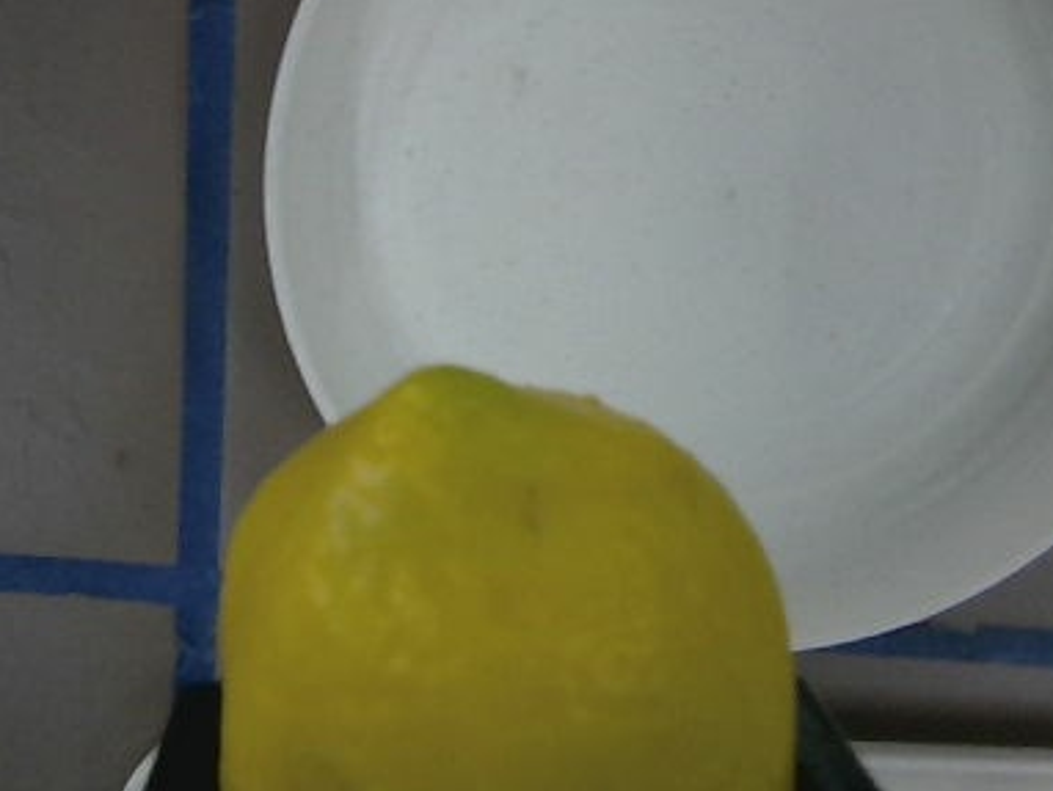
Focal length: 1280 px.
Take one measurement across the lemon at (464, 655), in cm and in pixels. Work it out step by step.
Real size: about 5.9 cm
Endpoints: (221, 655), (786, 655)
Size in pixels = 786 - 221 = 565 px
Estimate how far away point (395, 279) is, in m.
0.284
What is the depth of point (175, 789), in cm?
12.9
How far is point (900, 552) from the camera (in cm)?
28.6
